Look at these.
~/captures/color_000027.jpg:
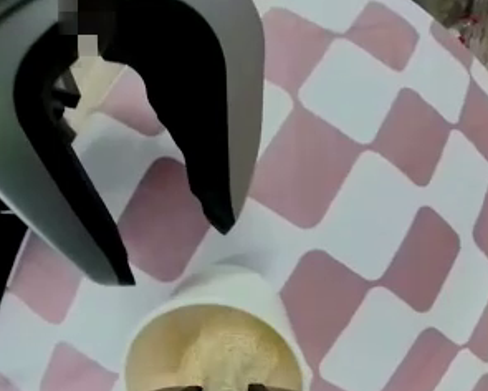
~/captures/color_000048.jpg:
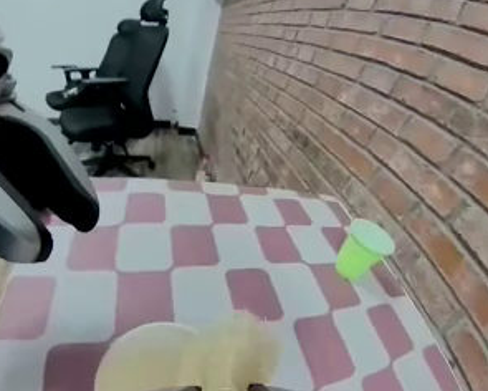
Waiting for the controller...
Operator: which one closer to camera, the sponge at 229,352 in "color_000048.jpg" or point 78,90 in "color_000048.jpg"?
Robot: The sponge at 229,352 in "color_000048.jpg"
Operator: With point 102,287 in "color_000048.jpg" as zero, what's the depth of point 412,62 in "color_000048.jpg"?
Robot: 19.8 cm
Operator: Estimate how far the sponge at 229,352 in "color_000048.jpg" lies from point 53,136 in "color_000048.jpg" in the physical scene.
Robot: 19.0 cm
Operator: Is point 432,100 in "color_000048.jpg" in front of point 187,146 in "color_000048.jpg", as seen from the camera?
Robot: Yes
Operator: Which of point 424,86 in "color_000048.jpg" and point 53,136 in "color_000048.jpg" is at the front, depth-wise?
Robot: Point 53,136 in "color_000048.jpg"
